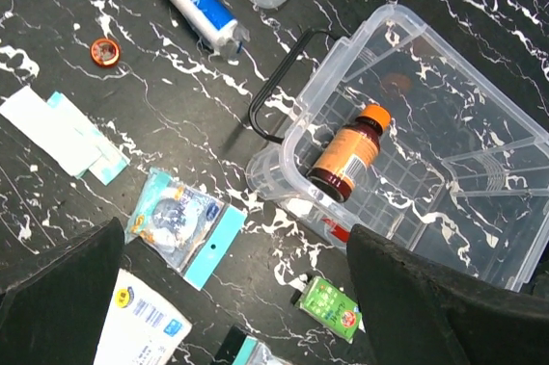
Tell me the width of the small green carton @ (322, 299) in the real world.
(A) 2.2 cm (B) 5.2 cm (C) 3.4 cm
(C) 3.4 cm
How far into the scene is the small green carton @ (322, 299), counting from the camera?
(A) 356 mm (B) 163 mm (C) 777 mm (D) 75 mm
(A) 356 mm
